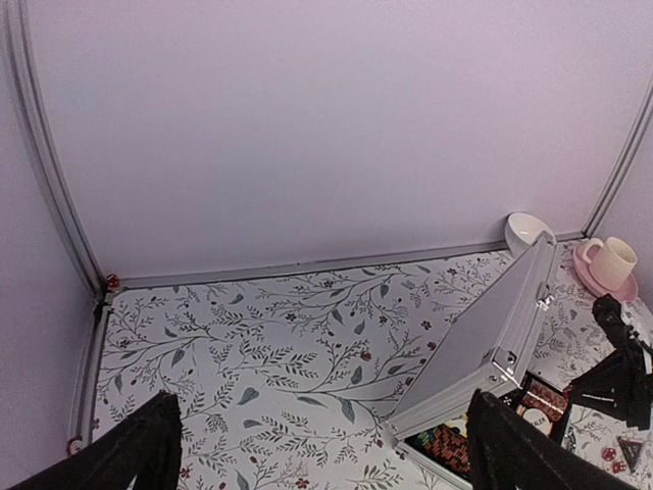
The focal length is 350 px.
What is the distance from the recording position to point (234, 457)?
35.1 centimetres

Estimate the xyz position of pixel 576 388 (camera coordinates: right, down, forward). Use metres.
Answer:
(0.291, 0.170, 0.301)

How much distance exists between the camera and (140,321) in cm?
48.3

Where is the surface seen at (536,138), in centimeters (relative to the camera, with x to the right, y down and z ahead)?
(40.5, -19.4, 55.9)

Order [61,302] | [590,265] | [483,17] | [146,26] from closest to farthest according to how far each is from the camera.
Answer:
1. [146,26]
2. [483,17]
3. [61,302]
4. [590,265]

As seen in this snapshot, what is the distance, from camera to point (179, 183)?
472 millimetres

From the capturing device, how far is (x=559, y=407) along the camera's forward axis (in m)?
0.371

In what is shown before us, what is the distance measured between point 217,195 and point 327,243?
8.38 inches

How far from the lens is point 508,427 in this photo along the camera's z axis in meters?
0.069

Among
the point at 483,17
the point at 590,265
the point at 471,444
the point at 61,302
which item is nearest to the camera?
the point at 471,444

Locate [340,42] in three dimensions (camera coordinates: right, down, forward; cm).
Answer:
(2.2, -25.1, 39.3)

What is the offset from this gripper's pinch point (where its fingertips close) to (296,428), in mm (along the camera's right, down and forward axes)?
(-34, 182, 295)

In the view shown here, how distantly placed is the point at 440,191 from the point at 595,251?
44.6 cm

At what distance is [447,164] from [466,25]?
238 mm

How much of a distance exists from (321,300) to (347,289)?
50mm

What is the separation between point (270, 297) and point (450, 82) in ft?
1.426

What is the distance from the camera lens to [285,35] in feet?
1.223

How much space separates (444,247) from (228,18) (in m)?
0.565

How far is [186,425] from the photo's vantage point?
374 mm

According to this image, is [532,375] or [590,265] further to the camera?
[590,265]

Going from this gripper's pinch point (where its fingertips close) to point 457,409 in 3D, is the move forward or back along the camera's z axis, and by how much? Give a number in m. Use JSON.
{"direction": "forward", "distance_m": 0.163}

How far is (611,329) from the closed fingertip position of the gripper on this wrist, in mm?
329

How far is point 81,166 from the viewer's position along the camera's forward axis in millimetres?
411

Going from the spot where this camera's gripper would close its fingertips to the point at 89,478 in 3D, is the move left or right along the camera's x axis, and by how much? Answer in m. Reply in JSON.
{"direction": "left", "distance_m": 0.048}

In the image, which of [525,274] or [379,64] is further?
[379,64]

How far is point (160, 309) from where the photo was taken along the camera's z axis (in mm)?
505

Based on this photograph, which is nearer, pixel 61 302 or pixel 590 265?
pixel 61 302
